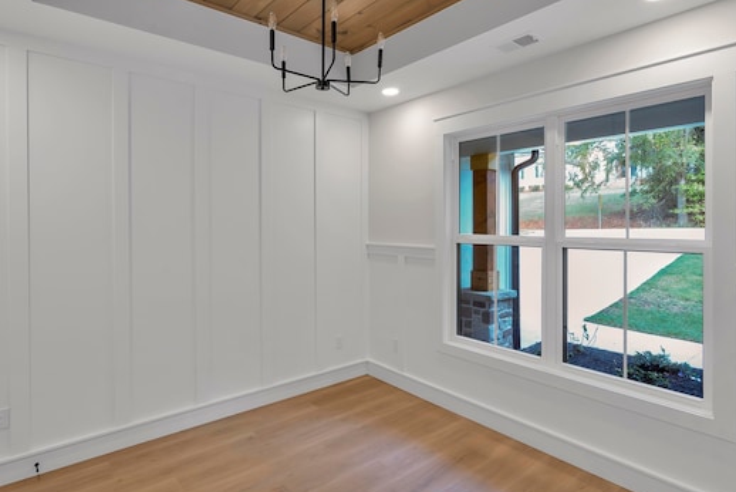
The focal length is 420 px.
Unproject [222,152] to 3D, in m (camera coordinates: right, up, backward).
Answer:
(-1.07, 0.69, -3.06)

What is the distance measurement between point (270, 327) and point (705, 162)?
9.78 ft

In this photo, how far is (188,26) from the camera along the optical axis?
2.42 m

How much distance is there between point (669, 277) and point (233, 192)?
2.81 m

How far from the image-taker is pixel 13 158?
2302mm

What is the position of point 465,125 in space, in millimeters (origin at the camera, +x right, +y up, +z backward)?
(721, 893, -3081)

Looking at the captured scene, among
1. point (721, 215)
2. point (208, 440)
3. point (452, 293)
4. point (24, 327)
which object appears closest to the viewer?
point (721, 215)

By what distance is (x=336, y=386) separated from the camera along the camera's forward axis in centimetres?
378

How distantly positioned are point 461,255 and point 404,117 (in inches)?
50.4

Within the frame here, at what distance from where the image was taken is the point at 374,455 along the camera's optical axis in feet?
8.87

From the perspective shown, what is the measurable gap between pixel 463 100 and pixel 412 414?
2396 mm

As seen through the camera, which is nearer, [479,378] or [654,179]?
[654,179]

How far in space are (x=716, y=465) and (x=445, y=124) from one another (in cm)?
252

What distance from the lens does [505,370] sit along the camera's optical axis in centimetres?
294

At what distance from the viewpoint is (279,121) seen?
3348mm

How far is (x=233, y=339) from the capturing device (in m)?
3.20

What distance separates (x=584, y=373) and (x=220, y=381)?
2.47m

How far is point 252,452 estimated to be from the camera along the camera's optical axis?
272cm

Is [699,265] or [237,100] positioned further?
[237,100]

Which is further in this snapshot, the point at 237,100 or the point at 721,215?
the point at 237,100

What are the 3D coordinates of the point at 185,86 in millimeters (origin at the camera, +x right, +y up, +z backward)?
(-1273, 1117, -2865)

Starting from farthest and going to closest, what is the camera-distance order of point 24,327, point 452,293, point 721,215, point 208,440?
point 452,293 → point 208,440 → point 24,327 → point 721,215

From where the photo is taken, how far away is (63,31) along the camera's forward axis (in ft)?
7.40
